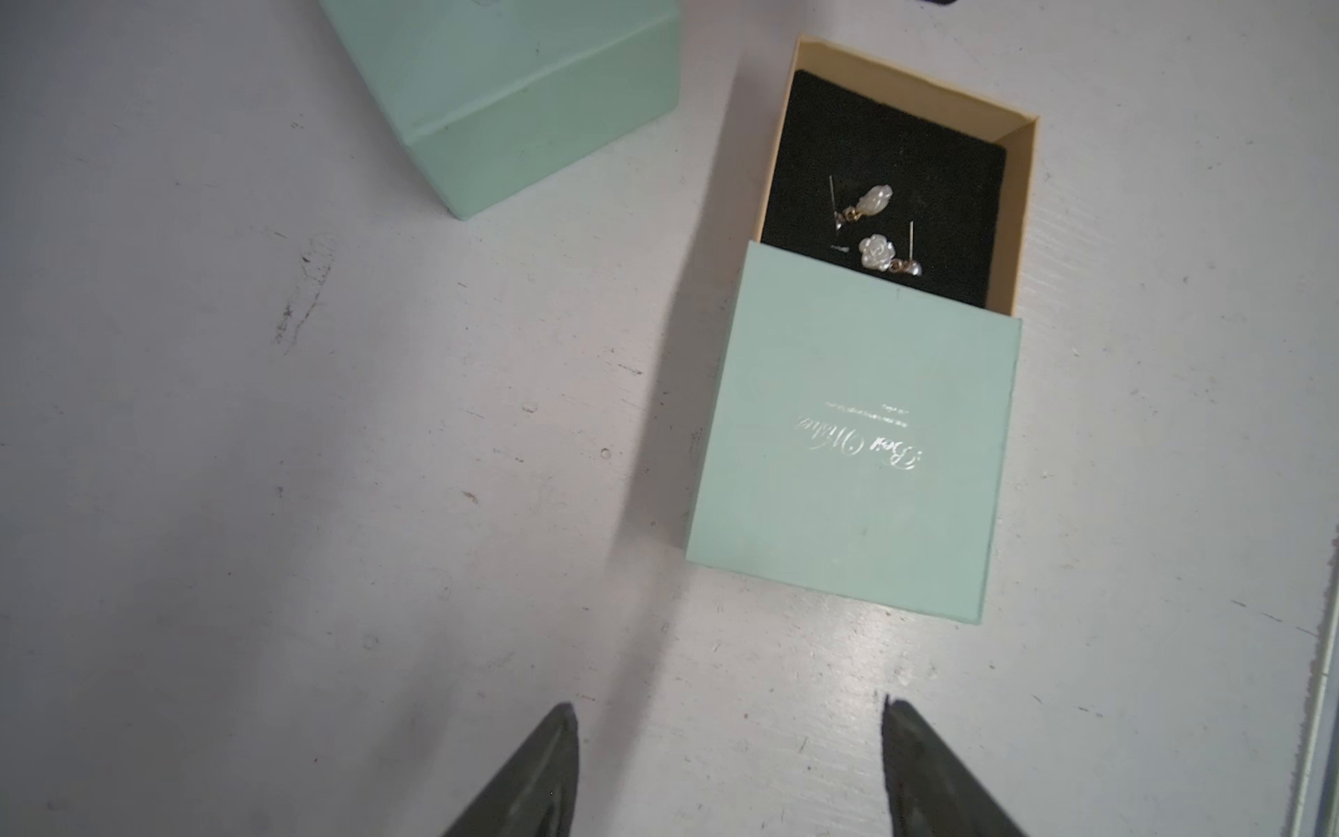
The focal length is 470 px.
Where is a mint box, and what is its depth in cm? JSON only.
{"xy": [848, 489], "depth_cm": 13.8}
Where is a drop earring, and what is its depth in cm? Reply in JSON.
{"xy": [872, 204], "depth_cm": 16.3}
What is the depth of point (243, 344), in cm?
15.0
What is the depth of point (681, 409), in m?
0.17
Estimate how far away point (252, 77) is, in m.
0.16
